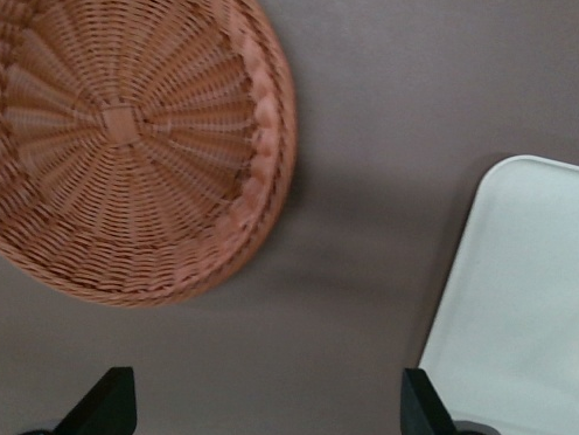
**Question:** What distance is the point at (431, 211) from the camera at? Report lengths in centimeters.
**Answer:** Estimated at 37.9 centimeters.

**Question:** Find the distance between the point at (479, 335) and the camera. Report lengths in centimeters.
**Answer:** I'd say 40.0 centimeters.

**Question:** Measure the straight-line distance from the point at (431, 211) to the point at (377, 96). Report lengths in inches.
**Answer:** Roughly 4.1 inches in a straight line.

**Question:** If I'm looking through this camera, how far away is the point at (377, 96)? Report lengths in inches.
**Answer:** Estimated at 14.2 inches.

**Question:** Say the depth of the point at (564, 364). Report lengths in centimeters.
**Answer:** About 39.6 centimeters from the camera.

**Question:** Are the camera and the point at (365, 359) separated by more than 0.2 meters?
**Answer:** yes

